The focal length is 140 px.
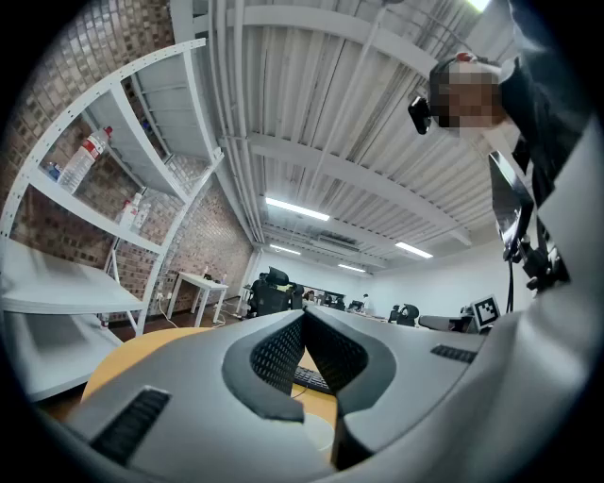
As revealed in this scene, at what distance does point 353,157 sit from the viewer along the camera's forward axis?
181.4 centimetres

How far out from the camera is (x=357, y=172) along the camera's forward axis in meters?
1.846

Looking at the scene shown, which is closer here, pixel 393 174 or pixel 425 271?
pixel 393 174

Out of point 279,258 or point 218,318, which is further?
point 279,258

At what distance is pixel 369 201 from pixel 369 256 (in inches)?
100.68

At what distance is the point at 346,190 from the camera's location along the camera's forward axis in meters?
2.428

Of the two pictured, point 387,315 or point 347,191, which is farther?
point 387,315

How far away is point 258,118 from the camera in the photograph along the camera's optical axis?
150.6cm

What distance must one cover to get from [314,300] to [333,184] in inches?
130.70

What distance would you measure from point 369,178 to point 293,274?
3534 mm

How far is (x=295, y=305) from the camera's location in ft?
6.149

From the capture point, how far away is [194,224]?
5.823 feet

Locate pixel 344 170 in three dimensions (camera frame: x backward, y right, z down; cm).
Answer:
(-182.0, 57.3, -98.7)

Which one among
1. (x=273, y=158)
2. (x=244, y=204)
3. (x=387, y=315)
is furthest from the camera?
(x=387, y=315)

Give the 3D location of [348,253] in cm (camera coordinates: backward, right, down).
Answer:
(-419.8, 136.6, 37.5)

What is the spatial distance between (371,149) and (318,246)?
119.85 inches

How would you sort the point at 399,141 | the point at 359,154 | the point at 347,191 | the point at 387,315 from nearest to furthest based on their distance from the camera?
the point at 399,141
the point at 359,154
the point at 347,191
the point at 387,315

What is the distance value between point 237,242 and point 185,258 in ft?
6.347

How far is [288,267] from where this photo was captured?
14.865 feet

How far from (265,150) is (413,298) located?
4.858 meters

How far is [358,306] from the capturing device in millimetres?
4110

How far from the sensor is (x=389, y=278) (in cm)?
426.6

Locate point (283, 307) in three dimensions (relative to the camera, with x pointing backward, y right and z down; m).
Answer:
(-1.409, -0.212, 0.697)
